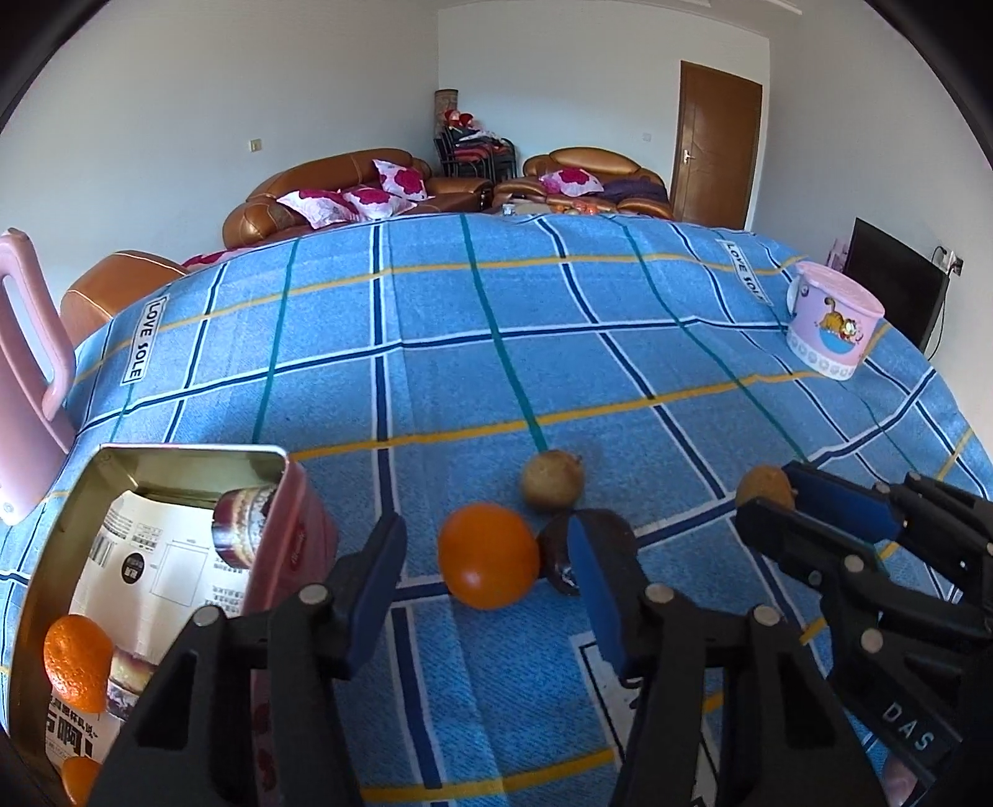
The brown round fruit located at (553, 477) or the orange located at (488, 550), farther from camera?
The brown round fruit.

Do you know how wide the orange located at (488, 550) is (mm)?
About 34 millimetres.

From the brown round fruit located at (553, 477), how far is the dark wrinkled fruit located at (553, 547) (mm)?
About 31 millimetres.

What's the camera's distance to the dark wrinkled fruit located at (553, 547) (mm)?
About 127 millimetres.

